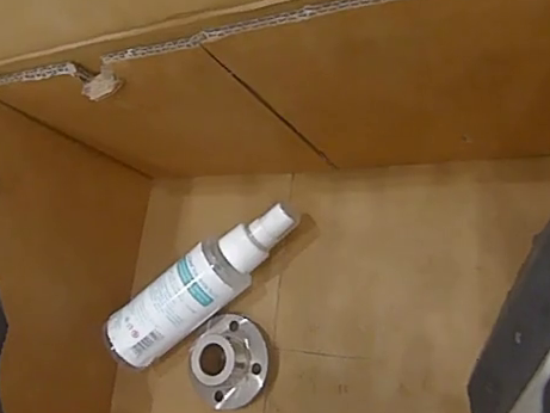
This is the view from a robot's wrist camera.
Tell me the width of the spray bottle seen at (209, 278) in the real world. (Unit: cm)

It's about 3.8 centimeters across.

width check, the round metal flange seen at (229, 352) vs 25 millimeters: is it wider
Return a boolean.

True

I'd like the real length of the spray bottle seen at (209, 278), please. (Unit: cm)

Probably 13.6 centimeters.

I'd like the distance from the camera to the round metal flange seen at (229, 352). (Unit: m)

Roughly 0.322 meters from the viewpoint.

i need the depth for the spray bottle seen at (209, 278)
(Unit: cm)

33.1 centimeters from the camera.

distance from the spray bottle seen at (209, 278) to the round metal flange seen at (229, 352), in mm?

roughly 43 millimeters

